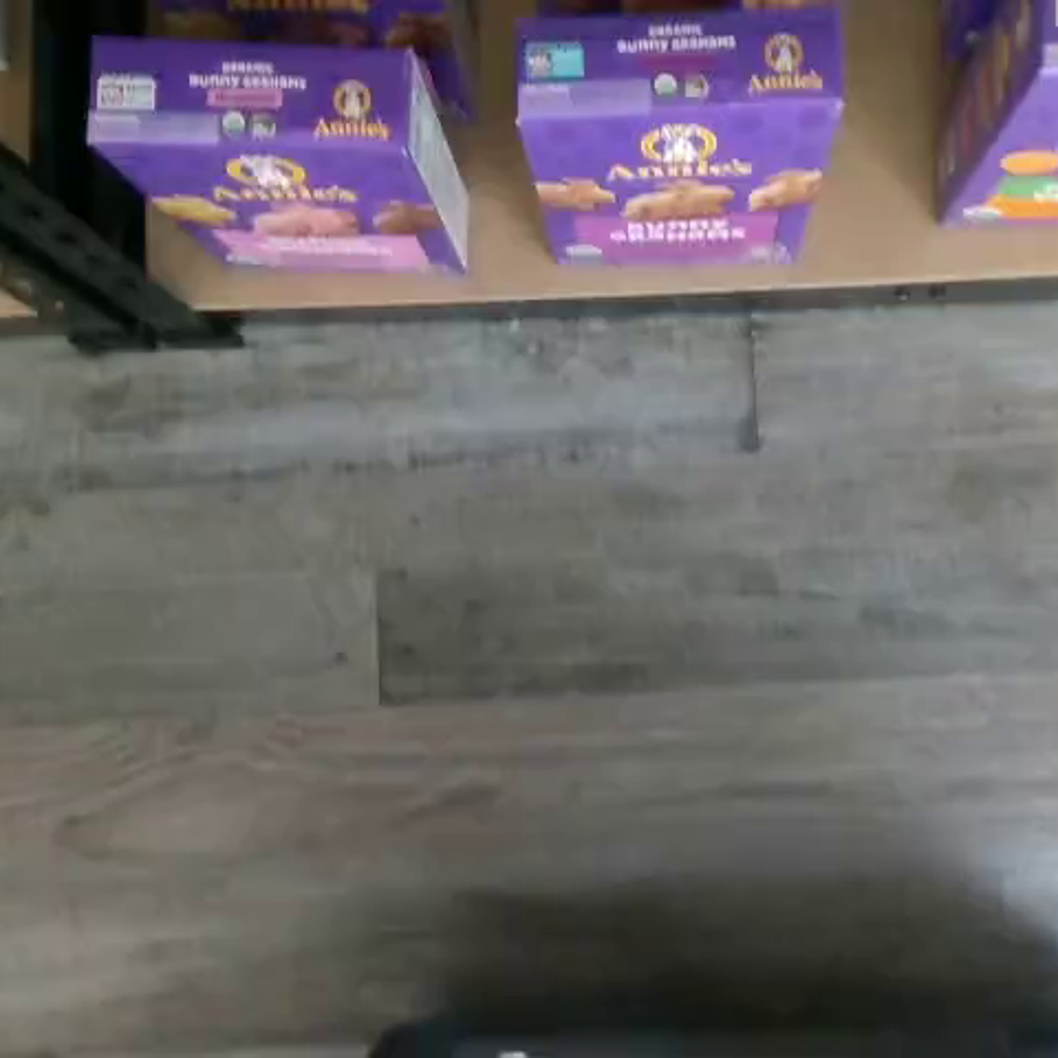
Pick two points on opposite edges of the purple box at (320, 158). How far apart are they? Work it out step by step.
Actual span ~ 17.2 cm
Edge pixels: (96, 148), (455, 165)
Span in pixels = sqrt((455 - 96)**2 + (165 - 148)**2) = 359 px
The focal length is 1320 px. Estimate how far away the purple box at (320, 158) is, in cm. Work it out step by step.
Depth = focal length * actual span / span in pixels = 1320 * 17.2 / 359 = 63.2 cm
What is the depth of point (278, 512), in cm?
82.8
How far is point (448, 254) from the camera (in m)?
0.72
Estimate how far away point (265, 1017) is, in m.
0.79
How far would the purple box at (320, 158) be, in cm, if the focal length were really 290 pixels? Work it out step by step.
Depth = focal length * actual span / span in pixels = 290 * 17.2 / 359 = 13.9 cm
